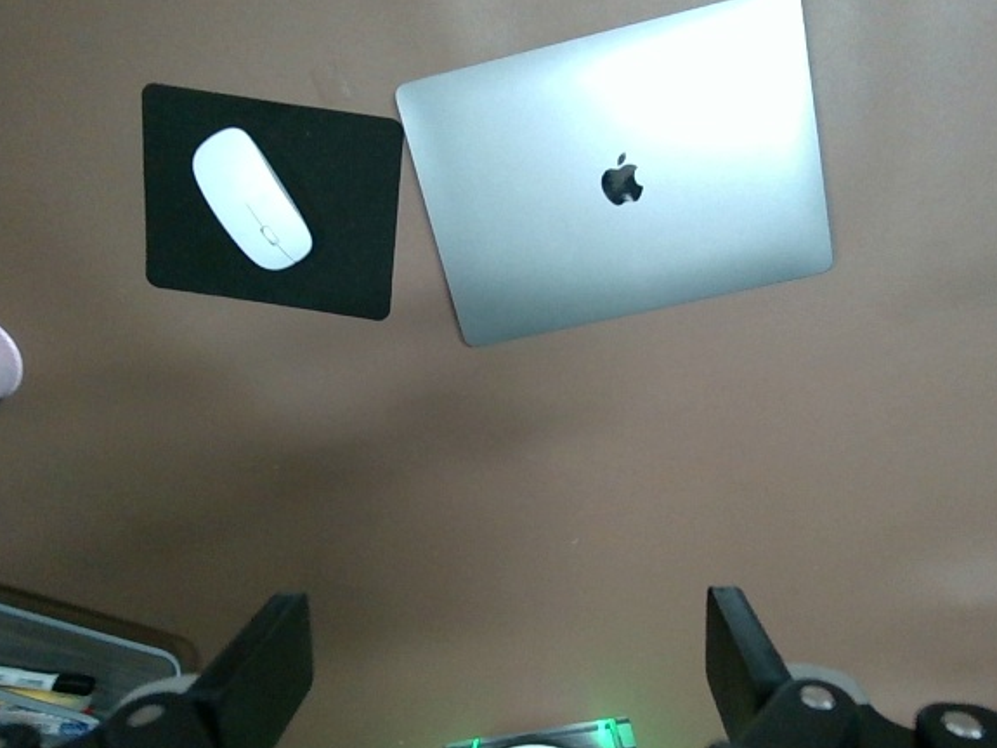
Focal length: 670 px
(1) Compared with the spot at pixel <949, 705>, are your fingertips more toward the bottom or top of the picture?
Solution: top
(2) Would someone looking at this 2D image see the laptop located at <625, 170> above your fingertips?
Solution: yes
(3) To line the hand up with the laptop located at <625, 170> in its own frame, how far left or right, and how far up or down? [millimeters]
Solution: right: 63 millimeters / up: 169 millimeters
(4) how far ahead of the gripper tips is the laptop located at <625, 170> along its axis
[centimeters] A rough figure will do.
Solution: 37 centimeters
